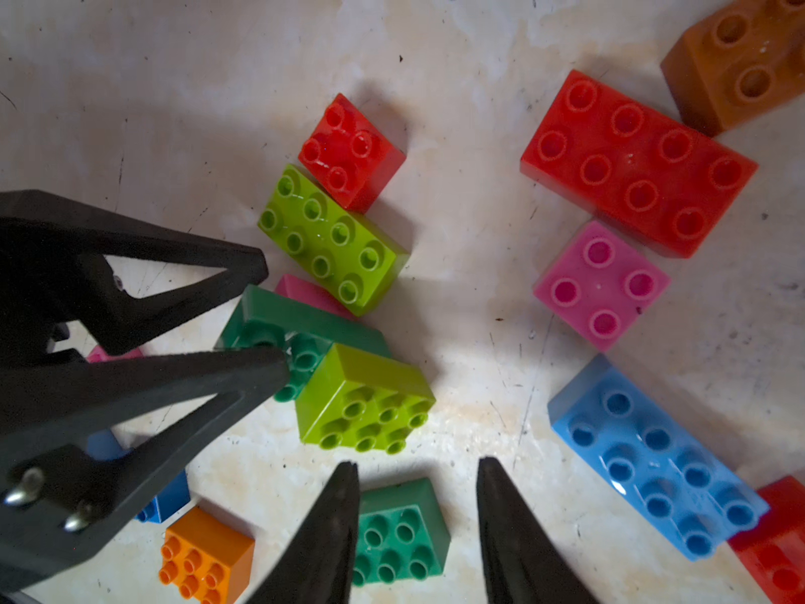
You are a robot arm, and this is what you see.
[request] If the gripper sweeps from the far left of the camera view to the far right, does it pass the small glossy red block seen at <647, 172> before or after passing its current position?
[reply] after
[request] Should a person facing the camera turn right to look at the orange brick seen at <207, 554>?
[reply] yes
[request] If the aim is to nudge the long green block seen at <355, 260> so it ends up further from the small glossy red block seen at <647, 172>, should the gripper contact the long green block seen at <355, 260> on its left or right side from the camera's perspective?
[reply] right
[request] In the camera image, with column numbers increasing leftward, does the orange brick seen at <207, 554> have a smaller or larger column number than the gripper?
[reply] larger
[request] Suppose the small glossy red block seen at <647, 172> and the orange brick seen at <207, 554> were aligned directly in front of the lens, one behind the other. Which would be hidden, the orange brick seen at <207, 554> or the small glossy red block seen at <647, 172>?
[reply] the orange brick
